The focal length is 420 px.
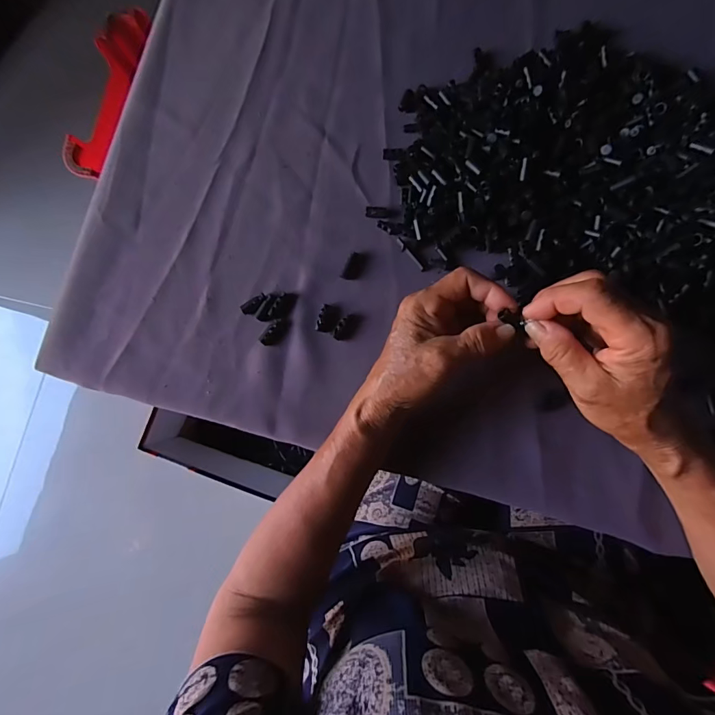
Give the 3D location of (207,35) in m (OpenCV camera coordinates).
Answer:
(-0.149, -0.320, 0.414)

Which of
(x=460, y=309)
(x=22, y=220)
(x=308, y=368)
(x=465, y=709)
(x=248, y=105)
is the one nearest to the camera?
(x=465, y=709)

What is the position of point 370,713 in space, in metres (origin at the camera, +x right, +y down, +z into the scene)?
(0.007, 0.184, 0.215)

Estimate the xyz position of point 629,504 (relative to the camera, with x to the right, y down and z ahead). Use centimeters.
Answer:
(20.9, 11.3, 32.1)

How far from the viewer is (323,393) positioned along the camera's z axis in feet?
1.174

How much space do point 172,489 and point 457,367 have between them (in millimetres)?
2054

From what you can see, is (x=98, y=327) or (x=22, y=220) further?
(x=22, y=220)

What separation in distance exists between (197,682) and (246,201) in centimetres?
36.8

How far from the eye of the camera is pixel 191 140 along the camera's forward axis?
1.327 feet

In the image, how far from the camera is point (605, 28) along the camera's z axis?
1.217ft

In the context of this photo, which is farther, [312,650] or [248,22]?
[248,22]

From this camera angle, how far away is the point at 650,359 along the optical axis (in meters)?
0.234

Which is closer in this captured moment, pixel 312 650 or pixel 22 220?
pixel 312 650

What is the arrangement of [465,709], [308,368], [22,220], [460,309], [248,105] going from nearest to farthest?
[465,709] < [460,309] < [308,368] < [248,105] < [22,220]

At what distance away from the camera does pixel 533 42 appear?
1.240 feet

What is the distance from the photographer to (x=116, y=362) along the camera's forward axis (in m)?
0.379

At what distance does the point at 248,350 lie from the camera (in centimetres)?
37.0

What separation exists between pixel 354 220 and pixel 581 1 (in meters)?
0.287

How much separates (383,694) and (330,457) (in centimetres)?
14.0

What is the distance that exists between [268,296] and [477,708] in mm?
315

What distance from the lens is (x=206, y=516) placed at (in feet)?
6.614

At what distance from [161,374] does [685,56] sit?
1.752 ft

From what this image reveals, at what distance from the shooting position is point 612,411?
252 millimetres
